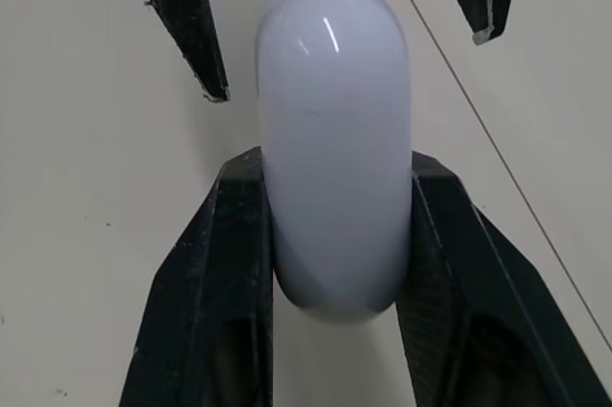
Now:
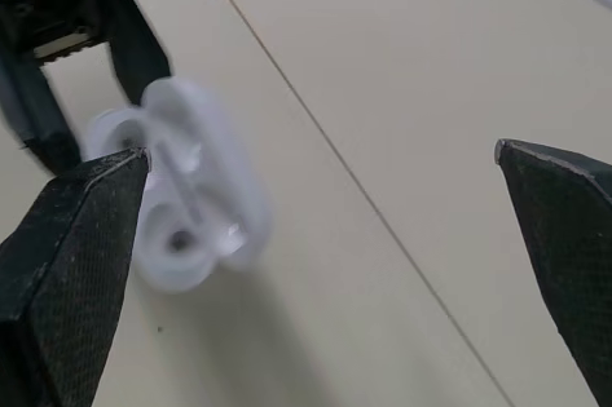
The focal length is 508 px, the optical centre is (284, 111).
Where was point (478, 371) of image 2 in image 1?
[610, 356]
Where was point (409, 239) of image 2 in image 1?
[537, 187]
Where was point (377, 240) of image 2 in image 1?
[500, 181]
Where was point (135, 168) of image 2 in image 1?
on the gripper
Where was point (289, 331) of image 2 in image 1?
hidden
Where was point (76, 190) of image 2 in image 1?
on the gripper
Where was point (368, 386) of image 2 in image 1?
hidden
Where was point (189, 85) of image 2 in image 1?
moved
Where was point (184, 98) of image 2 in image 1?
moved
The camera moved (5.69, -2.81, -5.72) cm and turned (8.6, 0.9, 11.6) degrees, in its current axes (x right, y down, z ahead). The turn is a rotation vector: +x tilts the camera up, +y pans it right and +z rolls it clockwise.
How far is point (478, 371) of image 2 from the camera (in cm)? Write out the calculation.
In image 1: (610, 356)
Lens distortion: small
Without the rotation = (610, 356) rotated by (-8.6, -0.9, -11.6) degrees = (677, 376)
Disparity in x = 677 - 478 = 199 px
Pixels from centre = 677 - 284 = 393 px
Depth = (focal length * move right - pixels from centre * move ahead) / disparity = (508 * 5.69 - 393 * (-5.72)) / 199 = (2890.52 - (-2247.96)) / 199 = 5138.48 / 199 = 25.8 cm
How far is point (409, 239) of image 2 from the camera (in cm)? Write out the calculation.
In image 1: (537, 187)
Lens distortion: small
Without the rotation = (537, 187) rotated by (-8.6, -0.9, -11.6) degrees = (552, 212)
Disparity in x = 552 - 409 = 143 px
Pixels from centre = 552 - 284 = 268 px
Depth = (focal length * move right - pixels from centre * move ahead) / disparity = (508 * 5.69 - 268 * (-5.72)) / 143 = (2890.52 - (-1532.96)) / 143 = 4423.48 / 143 = 30.9 cm
